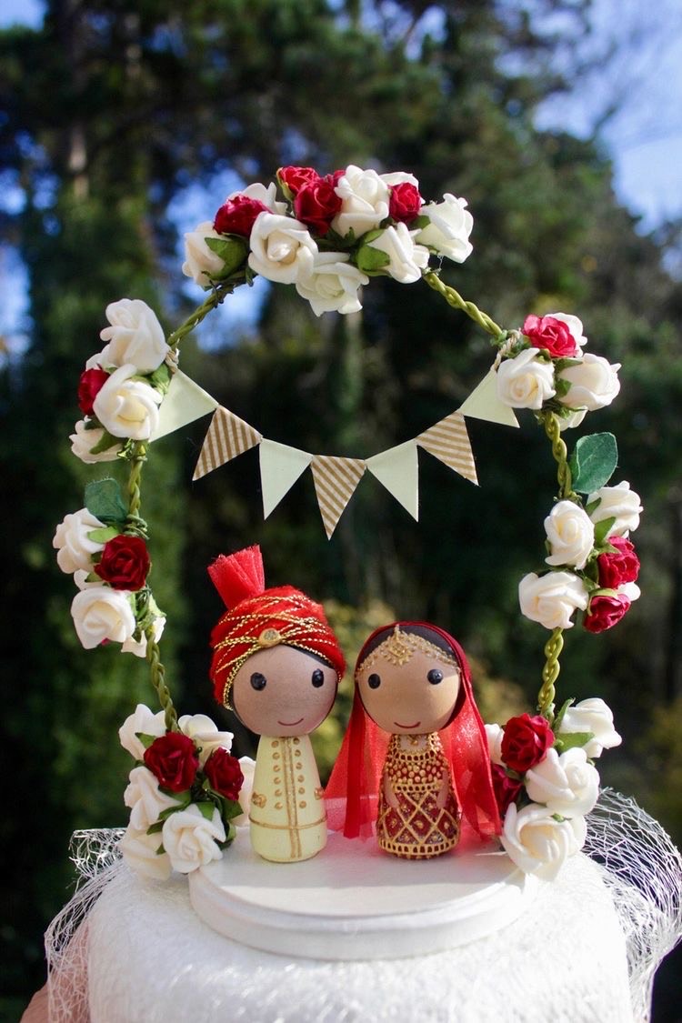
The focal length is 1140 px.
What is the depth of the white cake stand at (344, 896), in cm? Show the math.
Edges: (188, 883), (541, 892)
Real span ≈ 10.9 cm
Span in the image = √((541 − 188)² + (892 − 883)²) = 353 px
Distance = focal length × real span ÷ span in the image = 1140 × 10.9 ÷ 353 = 35.2 cm
